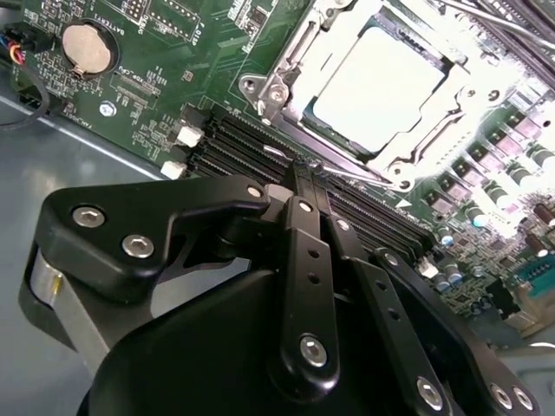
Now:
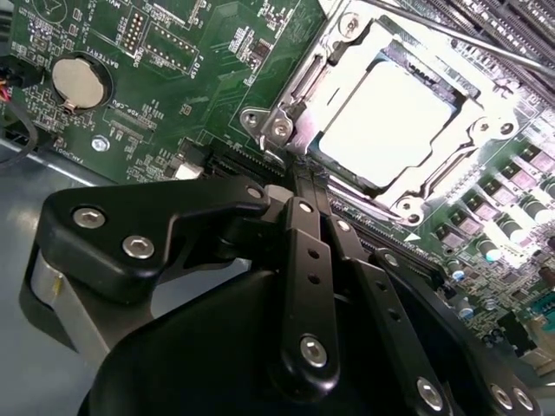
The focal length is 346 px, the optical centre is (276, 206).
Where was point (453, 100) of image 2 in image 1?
[442, 67]
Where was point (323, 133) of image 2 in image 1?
[316, 97]
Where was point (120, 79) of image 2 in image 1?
[126, 46]
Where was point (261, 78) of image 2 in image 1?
[258, 45]
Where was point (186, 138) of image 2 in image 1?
[188, 104]
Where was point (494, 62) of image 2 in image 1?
[481, 29]
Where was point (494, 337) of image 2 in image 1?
[482, 304]
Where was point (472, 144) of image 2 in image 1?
[459, 110]
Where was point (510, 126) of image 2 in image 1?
[497, 93]
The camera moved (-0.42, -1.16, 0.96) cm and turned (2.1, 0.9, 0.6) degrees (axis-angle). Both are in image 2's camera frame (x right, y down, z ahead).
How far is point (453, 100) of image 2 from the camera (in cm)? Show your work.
Same point in image 1: (442, 67)
Lens distortion: small
Corrected for the turn = (442, 67) rotated by (-2.1, -0.9, -0.6) degrees = (432, 81)
Parallax in x = 432 - 453 = -21 px
Pixels from centre = 432 - 276 = 156 px
Depth = (focal length * move right - pixels from centre * move ahead) / parallax = (346 * (-0.42) - 156 * 0.96) / (-21) = (-145.32 - 149.76) / (-21) = -295.08 / (-21) = 14.1 cm
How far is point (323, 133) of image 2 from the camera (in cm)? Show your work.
Same point in image 1: (316, 97)
Lens distortion: small
Corrected for the turn = (316, 97) rotated by (-2.1, -0.9, -0.6) degrees = (309, 111)
Parallax in y = 111 - 133 = -22 px
Pixels from centre = 111 - 206 = -95 px
Depth = (focal length * move down - pixels from centre * move ahead) / parallax = (346 * (-1.16) - (-95) * 0.96) / (-22) = (-401.36 - (-91.2)) / (-22) = -310.16 / (-22) = 14.1 cm
